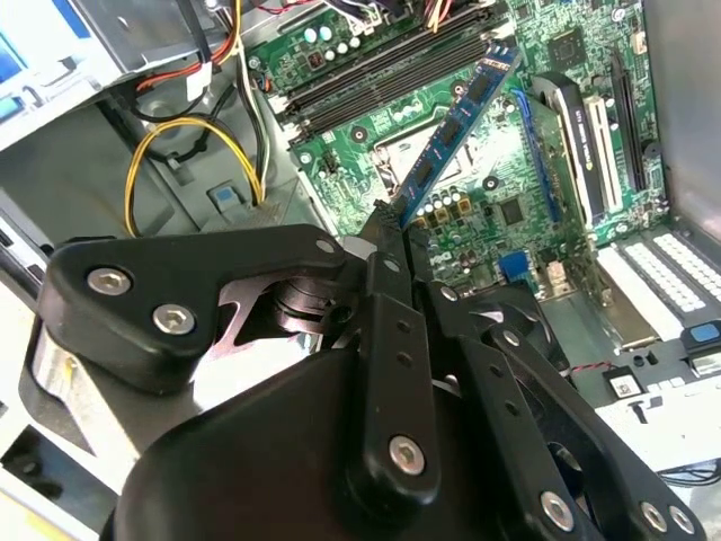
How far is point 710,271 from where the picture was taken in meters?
0.29

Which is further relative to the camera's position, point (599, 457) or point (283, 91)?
point (283, 91)

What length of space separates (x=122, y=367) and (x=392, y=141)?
27.8 cm

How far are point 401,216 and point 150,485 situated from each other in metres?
0.12

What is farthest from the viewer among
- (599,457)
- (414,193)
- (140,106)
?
(140,106)

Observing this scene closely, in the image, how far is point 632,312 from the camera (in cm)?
29.6

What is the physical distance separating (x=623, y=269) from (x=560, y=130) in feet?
0.48

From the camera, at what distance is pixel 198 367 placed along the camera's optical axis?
0.242 ft

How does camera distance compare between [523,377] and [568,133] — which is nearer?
[523,377]

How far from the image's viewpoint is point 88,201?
0.27 metres

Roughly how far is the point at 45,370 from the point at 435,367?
0.252ft

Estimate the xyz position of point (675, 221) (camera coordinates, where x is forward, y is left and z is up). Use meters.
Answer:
(0.344, -0.246, 0.036)

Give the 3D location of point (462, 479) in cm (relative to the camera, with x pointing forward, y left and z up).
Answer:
(7.2, -1.7, -3.4)

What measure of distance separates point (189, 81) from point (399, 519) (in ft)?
0.75

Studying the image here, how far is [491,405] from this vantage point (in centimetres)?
8.1

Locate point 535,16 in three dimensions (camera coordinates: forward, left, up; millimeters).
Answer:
(277, -111, 158)

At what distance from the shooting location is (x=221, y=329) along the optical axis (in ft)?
0.31

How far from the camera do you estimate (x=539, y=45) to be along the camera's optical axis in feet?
0.94

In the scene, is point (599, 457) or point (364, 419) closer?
point (364, 419)

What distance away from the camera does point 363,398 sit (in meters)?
0.07

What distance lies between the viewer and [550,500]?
0.215 ft

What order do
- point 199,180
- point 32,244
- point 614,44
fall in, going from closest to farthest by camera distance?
1. point 32,244
2. point 614,44
3. point 199,180

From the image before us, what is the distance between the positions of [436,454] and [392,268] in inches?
2.52
